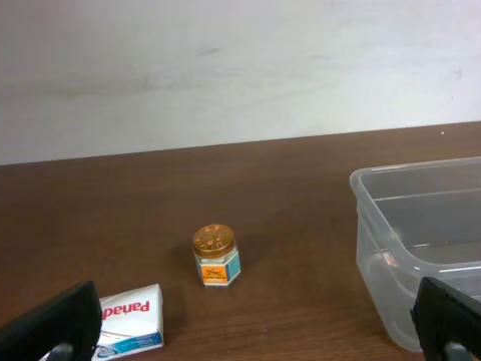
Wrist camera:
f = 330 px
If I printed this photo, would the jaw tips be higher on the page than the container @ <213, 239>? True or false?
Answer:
False.
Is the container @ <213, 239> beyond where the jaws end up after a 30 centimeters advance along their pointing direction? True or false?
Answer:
False.
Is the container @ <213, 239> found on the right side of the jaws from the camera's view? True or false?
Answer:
False.
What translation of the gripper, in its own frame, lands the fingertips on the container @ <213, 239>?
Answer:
4.3 centimeters to the left; 11.1 centimeters down; 17.9 centimeters forward.
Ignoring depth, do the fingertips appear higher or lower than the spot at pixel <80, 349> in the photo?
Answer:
Higher.
